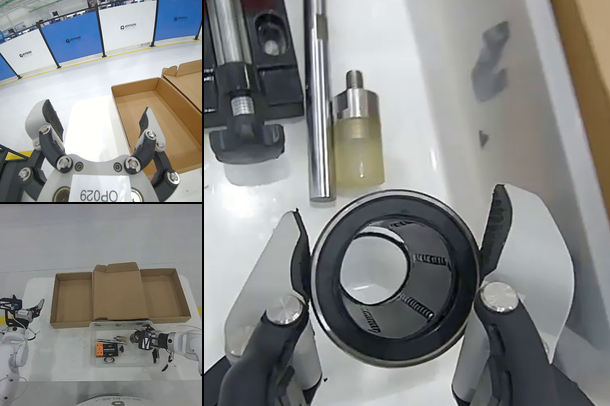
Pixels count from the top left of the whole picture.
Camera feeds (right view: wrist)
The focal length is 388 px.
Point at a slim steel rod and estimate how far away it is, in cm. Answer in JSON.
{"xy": [318, 61], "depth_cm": 21.1}
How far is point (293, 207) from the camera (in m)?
0.199
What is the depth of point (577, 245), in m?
0.134
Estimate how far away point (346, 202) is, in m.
0.206
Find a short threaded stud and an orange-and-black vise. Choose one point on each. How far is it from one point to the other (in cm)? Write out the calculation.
Short threaded stud: pixel (358, 134), depth ≈ 19.6 cm
Orange-and-black vise: pixel (214, 13), depth ≈ 18.0 cm
Difference across the image ≈ 8.5 cm
Depth difference = 19.6 − 18.0 = 1.6 cm
Total distance = √(difference across the image² + depth difference²) = √(8.5² + 1.6²) = 8.6 cm
